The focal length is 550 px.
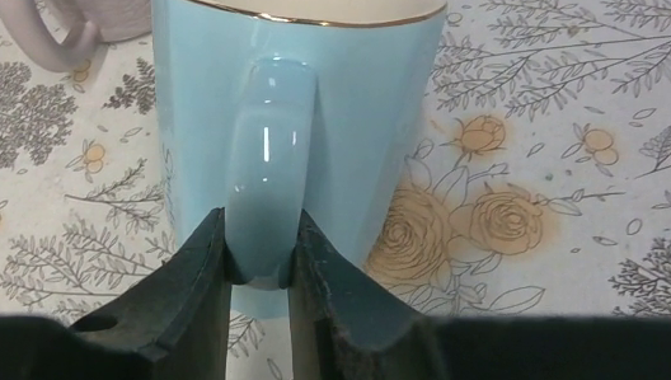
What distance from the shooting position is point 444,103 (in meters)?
0.25

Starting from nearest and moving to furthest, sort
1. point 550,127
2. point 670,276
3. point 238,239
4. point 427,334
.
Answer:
point 427,334 → point 238,239 → point 670,276 → point 550,127

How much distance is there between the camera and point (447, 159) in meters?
0.24

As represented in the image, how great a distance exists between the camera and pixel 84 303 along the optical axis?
9.13 inches

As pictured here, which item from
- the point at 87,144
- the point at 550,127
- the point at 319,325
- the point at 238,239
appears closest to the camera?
the point at 319,325

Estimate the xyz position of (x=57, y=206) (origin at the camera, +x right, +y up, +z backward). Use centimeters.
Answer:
(-13.5, -0.8, -25.2)

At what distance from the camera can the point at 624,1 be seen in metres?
0.26

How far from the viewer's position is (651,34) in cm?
25.4

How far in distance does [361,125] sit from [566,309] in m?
0.12

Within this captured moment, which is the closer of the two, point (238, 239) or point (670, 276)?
point (238, 239)

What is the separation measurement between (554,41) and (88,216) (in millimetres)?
230

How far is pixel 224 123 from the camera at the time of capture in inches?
5.29

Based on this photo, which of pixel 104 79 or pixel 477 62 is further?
pixel 104 79

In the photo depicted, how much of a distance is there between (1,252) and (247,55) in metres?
0.20

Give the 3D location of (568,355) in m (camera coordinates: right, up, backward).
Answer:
(0.014, -0.010, -0.035)

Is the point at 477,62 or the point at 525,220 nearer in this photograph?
the point at 525,220

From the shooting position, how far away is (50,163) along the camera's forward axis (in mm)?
263

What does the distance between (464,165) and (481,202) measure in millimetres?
17

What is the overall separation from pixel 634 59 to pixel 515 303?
4.77 inches

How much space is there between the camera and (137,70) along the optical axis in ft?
0.92

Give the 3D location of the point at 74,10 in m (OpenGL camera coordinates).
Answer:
(-0.135, 0.092, -0.263)

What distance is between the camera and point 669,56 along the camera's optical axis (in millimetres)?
249
